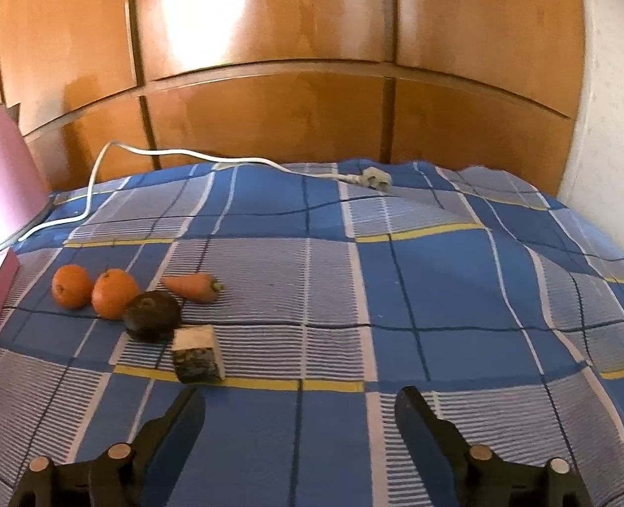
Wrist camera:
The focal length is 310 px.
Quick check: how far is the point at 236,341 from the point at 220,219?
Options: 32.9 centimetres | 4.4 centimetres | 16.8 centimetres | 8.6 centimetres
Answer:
16.8 centimetres
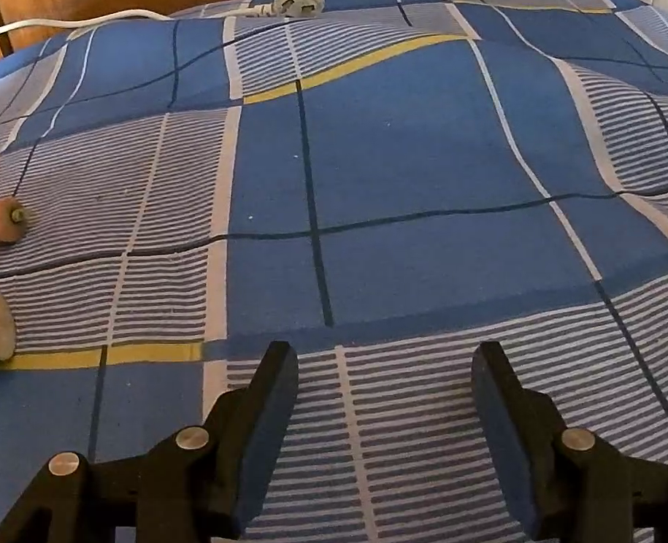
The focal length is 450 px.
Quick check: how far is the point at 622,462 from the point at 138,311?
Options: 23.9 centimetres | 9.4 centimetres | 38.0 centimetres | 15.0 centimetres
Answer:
15.0 centimetres
